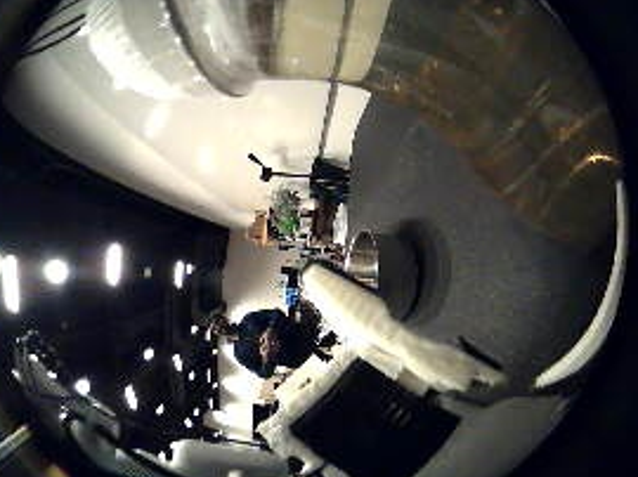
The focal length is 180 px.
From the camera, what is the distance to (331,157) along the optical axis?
1.053 metres

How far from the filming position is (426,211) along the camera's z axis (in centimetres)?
26.9

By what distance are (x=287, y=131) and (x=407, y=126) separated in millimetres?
690

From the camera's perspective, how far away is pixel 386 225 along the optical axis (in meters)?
0.414

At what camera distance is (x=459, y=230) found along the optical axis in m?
0.196

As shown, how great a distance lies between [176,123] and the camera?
690mm

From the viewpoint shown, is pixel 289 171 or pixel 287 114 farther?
pixel 289 171

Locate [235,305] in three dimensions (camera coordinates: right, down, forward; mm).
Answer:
(-3211, 2709, 6476)

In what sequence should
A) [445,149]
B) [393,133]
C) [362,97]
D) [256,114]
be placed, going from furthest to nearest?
1. [256,114]
2. [362,97]
3. [393,133]
4. [445,149]

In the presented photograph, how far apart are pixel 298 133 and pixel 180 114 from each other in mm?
642

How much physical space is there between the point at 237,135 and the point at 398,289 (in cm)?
106.2

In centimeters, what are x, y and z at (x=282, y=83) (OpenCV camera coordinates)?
(-12.5, -56.8, 51.2)

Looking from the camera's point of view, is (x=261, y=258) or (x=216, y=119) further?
(x=261, y=258)

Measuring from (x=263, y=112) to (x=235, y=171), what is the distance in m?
0.817

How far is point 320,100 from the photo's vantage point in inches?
23.54

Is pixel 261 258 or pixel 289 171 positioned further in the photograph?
pixel 261 258

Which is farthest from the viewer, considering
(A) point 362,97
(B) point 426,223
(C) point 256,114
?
(C) point 256,114

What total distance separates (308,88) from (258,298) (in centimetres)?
697.5

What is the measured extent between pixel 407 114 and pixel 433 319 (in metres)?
0.382

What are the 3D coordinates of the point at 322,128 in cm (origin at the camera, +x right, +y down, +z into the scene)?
(2.6, -53.4, 78.7)

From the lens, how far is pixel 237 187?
1.798m

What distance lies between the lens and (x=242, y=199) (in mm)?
2272

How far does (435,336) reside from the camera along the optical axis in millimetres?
205
